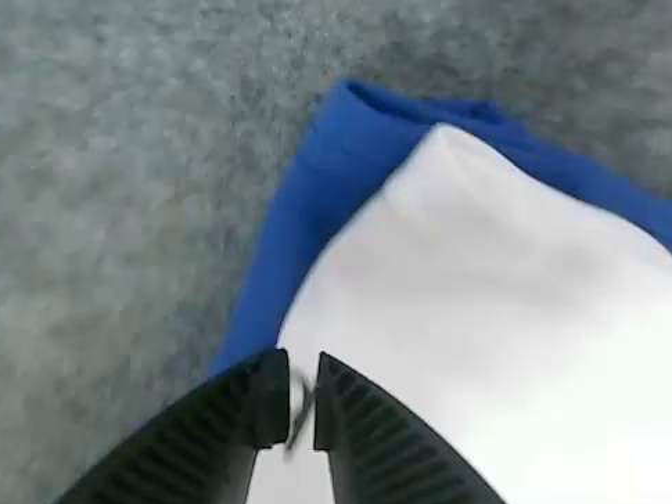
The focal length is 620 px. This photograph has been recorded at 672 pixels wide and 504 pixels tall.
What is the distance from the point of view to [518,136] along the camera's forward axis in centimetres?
16.9

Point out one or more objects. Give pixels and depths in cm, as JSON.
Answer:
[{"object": "blue shirt", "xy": [333, 197], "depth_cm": 16.4}, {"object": "white shirt", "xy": [541, 335], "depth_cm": 16.5}]

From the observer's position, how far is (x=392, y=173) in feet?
0.541

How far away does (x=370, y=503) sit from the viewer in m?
0.089

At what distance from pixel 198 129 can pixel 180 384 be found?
0.070 metres

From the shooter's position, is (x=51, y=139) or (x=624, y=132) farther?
(x=624, y=132)

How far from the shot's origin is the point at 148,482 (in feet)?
0.297

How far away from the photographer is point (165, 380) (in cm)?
17.3

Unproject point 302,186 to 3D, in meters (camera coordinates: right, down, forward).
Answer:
(-0.009, -0.017, 0.163)

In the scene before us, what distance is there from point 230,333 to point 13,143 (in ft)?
0.233

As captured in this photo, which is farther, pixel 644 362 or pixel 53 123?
pixel 644 362

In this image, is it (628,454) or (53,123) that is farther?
(628,454)

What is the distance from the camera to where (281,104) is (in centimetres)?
16.2

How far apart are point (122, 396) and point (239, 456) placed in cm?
8.1

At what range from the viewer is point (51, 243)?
160 mm

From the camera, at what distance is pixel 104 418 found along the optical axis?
17.3 centimetres

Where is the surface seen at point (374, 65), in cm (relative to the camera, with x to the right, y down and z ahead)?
(1.0, -4.9, 16.4)

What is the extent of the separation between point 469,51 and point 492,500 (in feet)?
0.389
